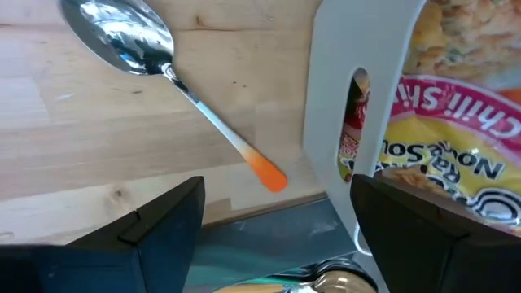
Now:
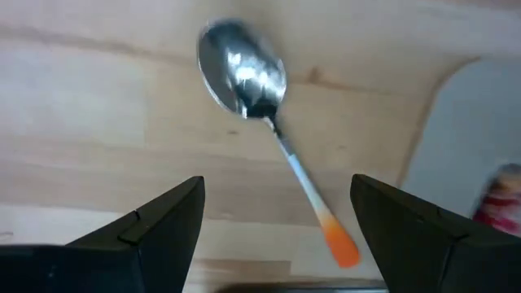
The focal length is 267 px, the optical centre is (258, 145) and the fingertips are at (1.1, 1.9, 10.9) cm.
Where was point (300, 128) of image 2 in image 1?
[199, 75]
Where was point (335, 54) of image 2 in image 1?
out of view
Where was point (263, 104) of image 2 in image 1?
[151, 57]
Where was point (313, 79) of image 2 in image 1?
[197, 24]
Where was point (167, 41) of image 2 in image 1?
[31, 9]
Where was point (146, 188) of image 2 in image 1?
[70, 163]
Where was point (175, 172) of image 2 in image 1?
[93, 141]
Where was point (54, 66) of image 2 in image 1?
out of view
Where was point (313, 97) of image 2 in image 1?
[202, 42]
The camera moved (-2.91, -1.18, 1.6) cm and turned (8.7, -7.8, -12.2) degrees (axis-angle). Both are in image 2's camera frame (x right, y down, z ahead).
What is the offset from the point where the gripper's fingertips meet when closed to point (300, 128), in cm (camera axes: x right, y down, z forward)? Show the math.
In image 1: (199, 75)
Lens distortion: small
Without the rotation = (199, 75) rotated by (-8.7, 7.8, 12.2) degrees = (248, 111)
Shift in x = 248 - 300 = -52 px
Pixels from centre = 248 - 258 = -10 px
Depth = (focal length · move right - pixels from centre · move ahead) / shift = (267 · (-2.91) - (-10) · 1.6) / (-52) = (-776.97 - (-16)) / (-52) = -760.97 / (-52) = 14.6 cm
Right of the camera = (x - centre x) · depth / focal length = (300 - 258) · 14.6 / 267 = 2.3 cm
Down from the camera = (y - centre y) · depth / focal length = (128 - 145) · 14.6 / 267 = -0.9 cm
Offset = (right, down, depth) - fingertips = (2.3, -0.9, 14.6) - (1.1, 1.9, 10.9) = (1.2, -2.8, 3.7) cm
Between the fingers? no
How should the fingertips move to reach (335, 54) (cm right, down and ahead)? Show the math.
In image 1: out of view, so can't triangulate
Depth ≈ 13.3 cm
Right of the camera = (x - centre x) · depth / focal length = (335 - 258) · 13.3 / 267 = 3.8 cm
Down from the camera = (y - centre y) · depth / focal length = (54 - 145) · 13.3 / 267 = -4.5 cm
Offset = (right, down, depth) - fingertips = (3.8, -4.5, 13.3) - (1.1, 1.9, 10.9) = (2.7, -6.4, 2.4) cm
Between the fingers? no
